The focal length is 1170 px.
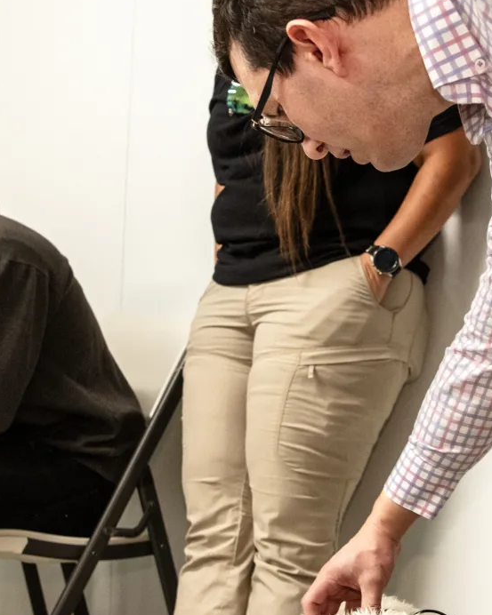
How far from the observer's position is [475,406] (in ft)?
4.43

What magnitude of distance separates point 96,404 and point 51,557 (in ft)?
1.04

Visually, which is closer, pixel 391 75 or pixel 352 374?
pixel 391 75

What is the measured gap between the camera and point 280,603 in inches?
79.1

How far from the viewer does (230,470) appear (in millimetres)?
2172

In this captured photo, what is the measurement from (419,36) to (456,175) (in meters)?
1.01

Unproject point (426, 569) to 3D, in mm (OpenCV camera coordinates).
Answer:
(341, 494, 2203)

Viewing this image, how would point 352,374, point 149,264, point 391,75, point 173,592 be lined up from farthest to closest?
point 149,264 → point 173,592 → point 352,374 → point 391,75

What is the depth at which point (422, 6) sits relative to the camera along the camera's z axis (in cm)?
105

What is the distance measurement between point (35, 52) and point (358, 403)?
1.93m

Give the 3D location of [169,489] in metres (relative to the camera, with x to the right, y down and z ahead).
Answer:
(-0.18, 0.44, 2.81)

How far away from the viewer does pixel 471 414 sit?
135 cm

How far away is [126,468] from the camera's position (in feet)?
7.84

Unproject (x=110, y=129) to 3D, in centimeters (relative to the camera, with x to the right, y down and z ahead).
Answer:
(-37, -48, 317)

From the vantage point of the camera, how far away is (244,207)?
226 centimetres

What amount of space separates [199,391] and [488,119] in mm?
1159

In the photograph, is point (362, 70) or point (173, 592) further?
point (173, 592)

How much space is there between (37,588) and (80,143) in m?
1.22

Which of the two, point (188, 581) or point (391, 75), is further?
point (188, 581)

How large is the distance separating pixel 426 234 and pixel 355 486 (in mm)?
477

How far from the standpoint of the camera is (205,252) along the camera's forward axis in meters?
2.80

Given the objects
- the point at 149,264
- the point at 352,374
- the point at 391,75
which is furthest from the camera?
the point at 149,264

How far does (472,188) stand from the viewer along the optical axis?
2.15 meters
